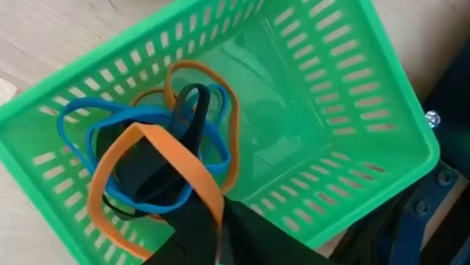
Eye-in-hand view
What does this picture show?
A green plastic basket with slotted sides, seen from above on a light wood-look surface, holds a few blue, orange and black bands or loops, with dark gripper parts reaching in from the edge.
find the forward offset of the green basket near (346, 99) from the fingertips along the gripper's pointing direction
61mm.
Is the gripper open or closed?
It looks closed
What's the horizontal offset of the green basket near (346, 99) from the tool tip in this view?
67mm right.
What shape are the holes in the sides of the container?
Elongated slots
